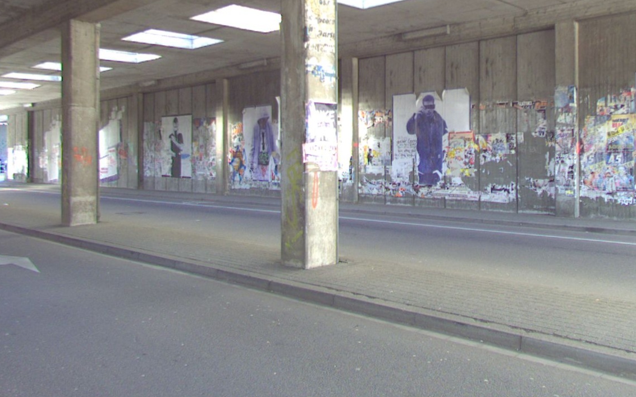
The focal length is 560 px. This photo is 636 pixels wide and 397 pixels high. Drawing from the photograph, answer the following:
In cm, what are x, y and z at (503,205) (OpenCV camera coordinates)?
(474, 19, 1390)

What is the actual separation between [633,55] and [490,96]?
3.62 m

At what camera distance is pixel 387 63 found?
648 inches

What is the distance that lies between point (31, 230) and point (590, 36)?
12.4m

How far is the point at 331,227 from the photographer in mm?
6958

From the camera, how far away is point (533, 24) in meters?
12.7

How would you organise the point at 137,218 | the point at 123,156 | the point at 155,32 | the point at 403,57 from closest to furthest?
1. the point at 137,218
2. the point at 403,57
3. the point at 155,32
4. the point at 123,156

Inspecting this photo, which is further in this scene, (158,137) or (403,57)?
(158,137)

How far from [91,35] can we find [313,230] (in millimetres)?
7830

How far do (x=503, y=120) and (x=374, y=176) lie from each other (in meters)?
4.66

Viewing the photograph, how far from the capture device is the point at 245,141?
21.8 m

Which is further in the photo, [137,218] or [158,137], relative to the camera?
[158,137]

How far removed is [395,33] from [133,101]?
53.5ft

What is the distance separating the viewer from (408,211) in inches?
597

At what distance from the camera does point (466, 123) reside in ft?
47.8

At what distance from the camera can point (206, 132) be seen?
23.9 meters

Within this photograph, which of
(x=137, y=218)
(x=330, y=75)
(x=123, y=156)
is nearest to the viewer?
(x=330, y=75)

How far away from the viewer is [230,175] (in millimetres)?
22513

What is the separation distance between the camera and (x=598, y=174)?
12020 millimetres

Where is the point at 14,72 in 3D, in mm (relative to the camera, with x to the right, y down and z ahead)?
(-11605, -4804, 22810)

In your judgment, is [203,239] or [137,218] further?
[137,218]

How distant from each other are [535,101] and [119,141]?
22.6 m

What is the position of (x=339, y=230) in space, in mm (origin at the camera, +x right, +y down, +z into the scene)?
(291, 394, 7182)
